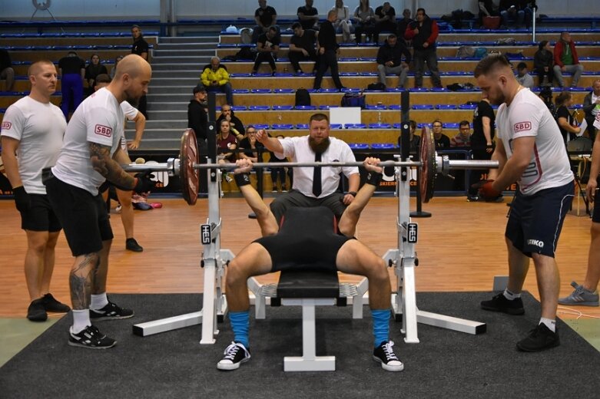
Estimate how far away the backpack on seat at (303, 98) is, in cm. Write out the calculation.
Edge pixels: (302, 88), (302, 106)
True span: about 35.1 cm
Span in pixels = 106 - 88 = 18 px
Focal length: about 690 px
Depth = focal length * true span / span in pixels = 690 * 35.1 / 18 = 1345.5 cm
